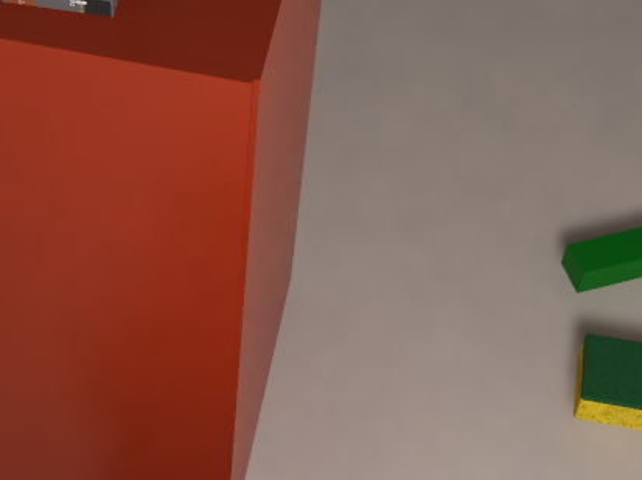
direct distance the block seen at (619,257)–the sponge seen at (639,386) (meters): 0.14
depth reading for the block seen at (619,257) (meters): 1.51
the spot at pixel (282,280) distance from the spot at pixel (19,205) (meters): 0.42
